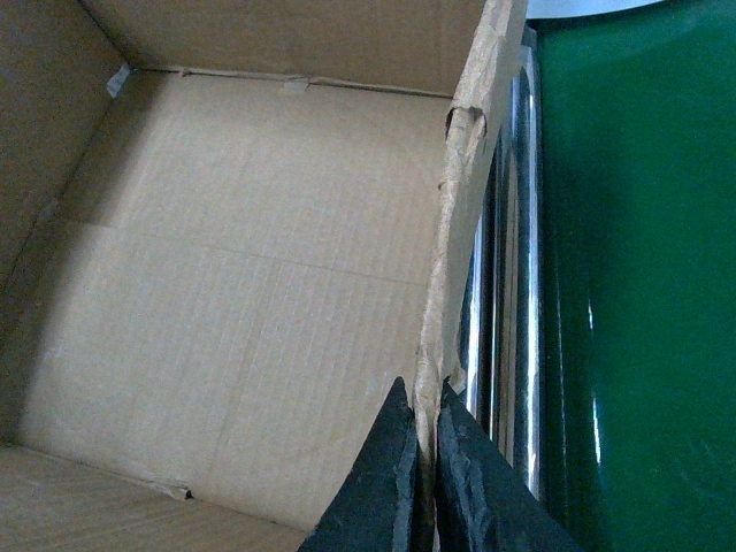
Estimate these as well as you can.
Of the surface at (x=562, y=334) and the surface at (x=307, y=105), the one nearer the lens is the surface at (x=562, y=334).
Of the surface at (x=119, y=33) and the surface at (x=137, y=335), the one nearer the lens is the surface at (x=137, y=335).
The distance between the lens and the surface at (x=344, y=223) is 30.9 centimeters.
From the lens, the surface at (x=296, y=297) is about 29.3 centimeters away.
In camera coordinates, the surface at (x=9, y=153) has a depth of 30.9 centimeters.
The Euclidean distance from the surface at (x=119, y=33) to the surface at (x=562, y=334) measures 39.2 centimeters.
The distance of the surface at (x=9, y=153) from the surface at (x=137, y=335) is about 15.4 centimeters.
